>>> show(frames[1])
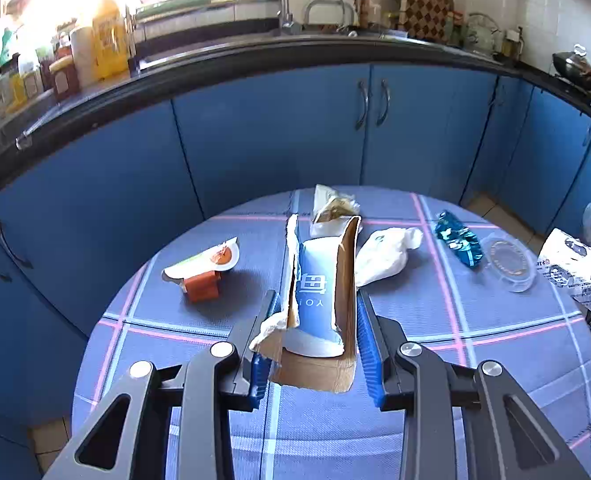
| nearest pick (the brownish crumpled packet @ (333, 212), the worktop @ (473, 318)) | The worktop. |
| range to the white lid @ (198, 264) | 24.1 centimetres. |
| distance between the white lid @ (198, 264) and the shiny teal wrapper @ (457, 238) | 27.5 centimetres. |
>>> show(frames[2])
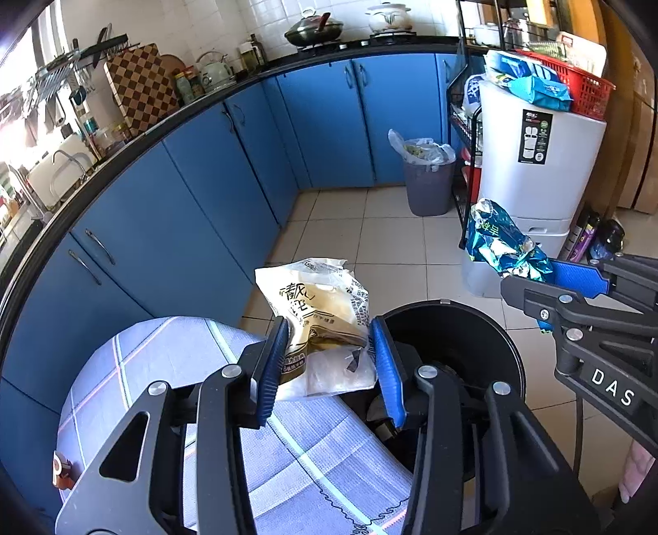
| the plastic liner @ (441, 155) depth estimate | 93.2 centimetres. |
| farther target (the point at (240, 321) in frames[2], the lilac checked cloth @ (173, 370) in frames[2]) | The point at (240, 321) in frames[2]. |
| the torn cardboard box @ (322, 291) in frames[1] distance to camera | 10.7 centimetres. |
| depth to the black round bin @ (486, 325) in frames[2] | 25.3 centimetres. |
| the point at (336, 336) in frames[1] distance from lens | 9.9 centimetres. |
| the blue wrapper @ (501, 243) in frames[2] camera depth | 11.7 centimetres. |
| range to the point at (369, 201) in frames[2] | 133.5 centimetres. |
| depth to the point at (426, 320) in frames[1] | 22.8 centimetres. |
